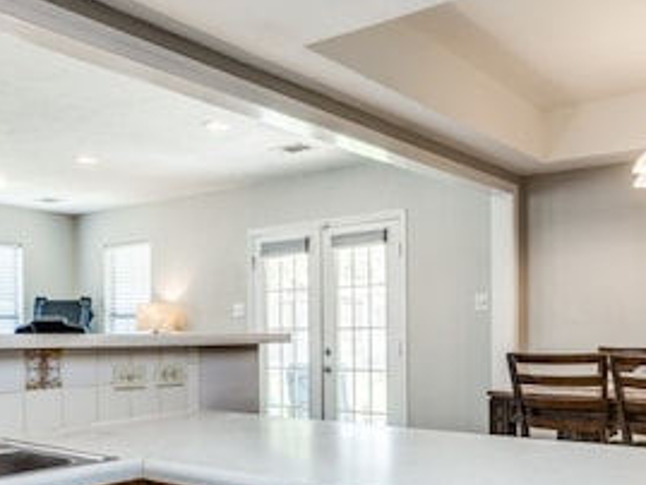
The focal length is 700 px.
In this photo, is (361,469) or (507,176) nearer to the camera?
(361,469)

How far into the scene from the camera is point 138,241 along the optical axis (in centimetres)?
728

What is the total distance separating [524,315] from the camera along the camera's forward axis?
439 cm

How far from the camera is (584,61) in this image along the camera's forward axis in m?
3.44

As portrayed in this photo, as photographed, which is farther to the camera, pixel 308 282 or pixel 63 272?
pixel 63 272

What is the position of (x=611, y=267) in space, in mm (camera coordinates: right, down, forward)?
(1762, 153, 4060)

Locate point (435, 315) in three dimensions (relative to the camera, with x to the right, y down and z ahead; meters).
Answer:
(0.80, 0.52, 4.80)

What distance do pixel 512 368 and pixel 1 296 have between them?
6066mm

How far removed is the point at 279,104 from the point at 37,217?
5473mm

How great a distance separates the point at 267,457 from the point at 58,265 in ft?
22.4

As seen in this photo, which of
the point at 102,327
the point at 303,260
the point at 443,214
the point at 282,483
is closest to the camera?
the point at 282,483

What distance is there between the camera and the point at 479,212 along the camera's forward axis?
4697mm

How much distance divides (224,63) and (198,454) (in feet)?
5.46

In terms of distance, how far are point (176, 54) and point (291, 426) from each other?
4.55 ft

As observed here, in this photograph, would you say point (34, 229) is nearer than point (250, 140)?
No

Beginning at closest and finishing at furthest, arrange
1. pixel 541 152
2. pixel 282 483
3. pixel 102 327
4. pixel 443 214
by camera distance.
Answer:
pixel 282 483
pixel 541 152
pixel 443 214
pixel 102 327

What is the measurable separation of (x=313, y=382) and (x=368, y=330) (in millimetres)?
704

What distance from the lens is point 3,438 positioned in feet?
6.64

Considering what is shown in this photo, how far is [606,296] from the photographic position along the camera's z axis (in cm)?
406

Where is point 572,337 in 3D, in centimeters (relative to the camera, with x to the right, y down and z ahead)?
(158, 60, 417)

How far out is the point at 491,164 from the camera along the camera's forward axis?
4204mm

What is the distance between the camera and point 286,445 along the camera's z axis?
5.60ft

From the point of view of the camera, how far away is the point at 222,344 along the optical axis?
2527mm
